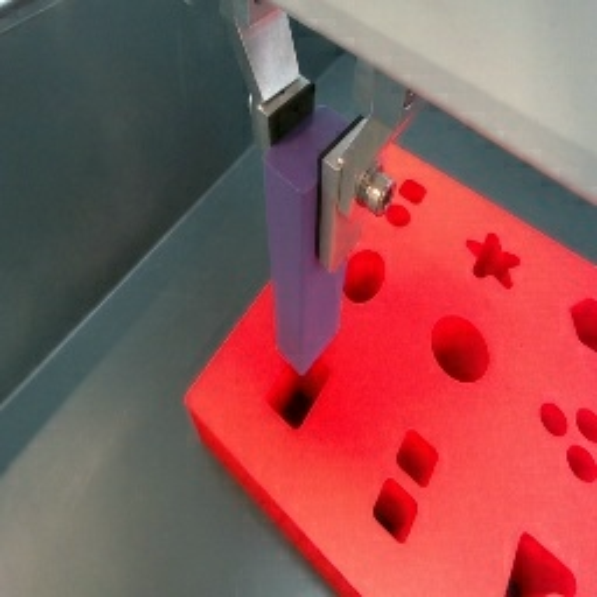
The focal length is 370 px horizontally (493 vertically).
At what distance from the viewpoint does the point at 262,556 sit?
0.215 m

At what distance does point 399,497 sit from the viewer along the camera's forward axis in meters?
0.192

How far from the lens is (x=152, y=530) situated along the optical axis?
0.220m

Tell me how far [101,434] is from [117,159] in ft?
0.494

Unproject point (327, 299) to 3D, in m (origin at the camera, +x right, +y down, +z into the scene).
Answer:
(0.017, 0.000, 0.175)

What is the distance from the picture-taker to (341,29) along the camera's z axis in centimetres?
8.2

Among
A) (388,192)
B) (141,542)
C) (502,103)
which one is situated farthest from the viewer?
(141,542)

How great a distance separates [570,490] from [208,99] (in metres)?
0.330

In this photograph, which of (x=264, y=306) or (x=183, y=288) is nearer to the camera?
(x=264, y=306)

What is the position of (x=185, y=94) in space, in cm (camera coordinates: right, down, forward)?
(-8.9, -12.8, 30.3)

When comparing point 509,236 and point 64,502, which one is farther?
point 509,236

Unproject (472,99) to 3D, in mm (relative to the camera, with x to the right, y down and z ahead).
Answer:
(34, -28, 68)

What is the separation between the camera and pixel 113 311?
0.287 meters

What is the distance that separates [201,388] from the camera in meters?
0.209

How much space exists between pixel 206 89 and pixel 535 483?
319 mm

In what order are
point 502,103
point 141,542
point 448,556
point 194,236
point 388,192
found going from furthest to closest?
point 194,236 → point 141,542 → point 448,556 → point 388,192 → point 502,103

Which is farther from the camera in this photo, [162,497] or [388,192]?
[162,497]

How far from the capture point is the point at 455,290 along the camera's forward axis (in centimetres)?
24.1

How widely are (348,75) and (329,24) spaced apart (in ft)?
1.286

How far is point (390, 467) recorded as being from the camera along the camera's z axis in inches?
7.50

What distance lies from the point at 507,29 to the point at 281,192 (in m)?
0.076

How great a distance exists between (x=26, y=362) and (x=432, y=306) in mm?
283

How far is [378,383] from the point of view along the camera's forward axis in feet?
0.693
